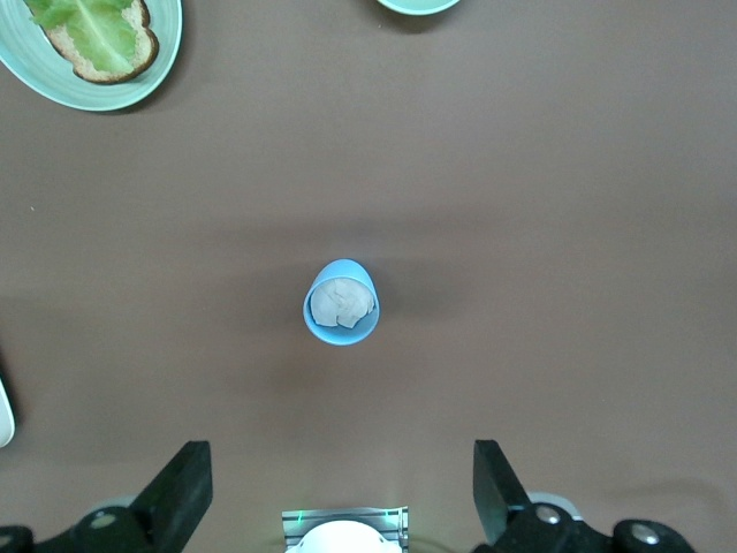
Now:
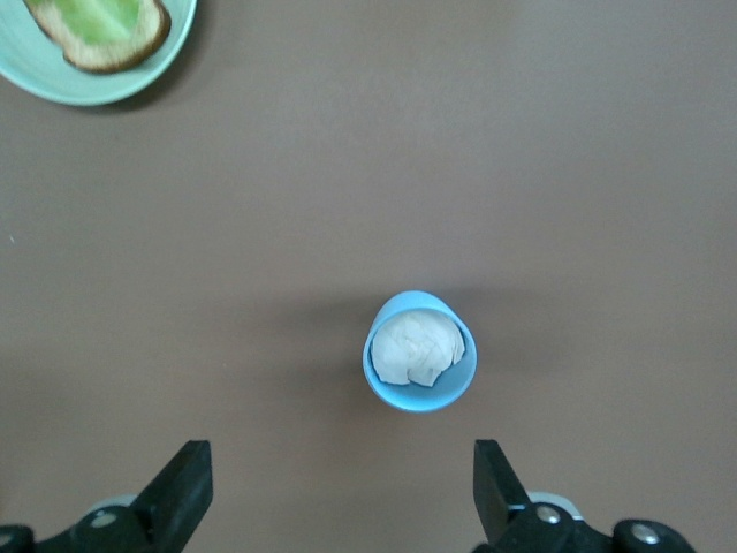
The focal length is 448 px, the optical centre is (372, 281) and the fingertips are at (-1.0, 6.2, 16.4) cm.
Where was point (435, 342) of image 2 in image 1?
[357, 298]
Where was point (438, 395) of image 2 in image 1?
[355, 334]
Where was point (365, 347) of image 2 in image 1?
[305, 301]
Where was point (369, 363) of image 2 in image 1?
[308, 312]
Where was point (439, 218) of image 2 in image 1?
[366, 206]
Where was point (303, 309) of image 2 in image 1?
[262, 269]
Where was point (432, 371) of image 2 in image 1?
[353, 317]
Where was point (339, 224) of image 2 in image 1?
[290, 207]
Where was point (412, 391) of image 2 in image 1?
[339, 331]
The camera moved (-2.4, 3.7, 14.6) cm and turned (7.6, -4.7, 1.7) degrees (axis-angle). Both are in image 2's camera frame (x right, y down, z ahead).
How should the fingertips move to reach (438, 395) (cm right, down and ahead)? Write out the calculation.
Match in image 1: (355, 334)
Lens distortion: small
Corrected for the turn = (355, 334) rotated by (-7.6, 4.7, -1.7) degrees = (394, 396)
Disparity in x = 394 - 438 = -44 px
Pixels from centre = 394 - 372 = 22 px
Depth = (focal length × move right - pixels from centre × move ahead) / disparity = (448 × (-2.4) - 22 × 14.6) / (-44) = (-1075.2 - 321.2) / (-44) = -1396.4 / (-44) = 31.7 cm
Right of the camera = (x - centre x) × depth / focal length = (438 - 372) × 31.7 / 448 = 4.7 cm
Down from the camera = (y - centre y) × depth / focal length = (395 - 281) × 31.7 / 448 = 8.1 cm
Offset = (right, down, depth) - fingertips = (4.7, 8.1, 31.7) - (-1.0, 6.2, 16.4) = (5.7, 1.9, 15.3) cm
Would closing now pinch that exact spot? no
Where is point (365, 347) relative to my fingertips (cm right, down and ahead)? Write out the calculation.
Match in image 1: (305, 301)
Lens distortion: small
Corrected for the turn = (305, 301) rotated by (-7.6, 4.7, -1.7) degrees = (343, 362)
Disparity in x = 343 - 365 = -22 px
Pixels from centre = 343 - 372 = -29 px
Depth = (focal length × move right - pixels from centre × move ahead) / disparity = (448 × (-2.4) - (-29) × 14.6) / (-22) = (-1075.2 - (-423.4)) / (-22) = -651.8 / (-22) = 29.6 cm
Right of the camera = (x - centre x) × depth / focal length = (365 - 372) × 29.6 / 448 = -0.5 cm
Down from the camera = (y - centre y) × depth / focal length = (347 - 281) × 29.6 / 448 = 4.4 cm
Offset = (right, down, depth) - fingertips = (-0.5, 4.4, 29.6) - (-1.0, 6.2, 16.4) = (0.5, -1.8, 13.2) cm
Would closing now pinch that exact spot? no
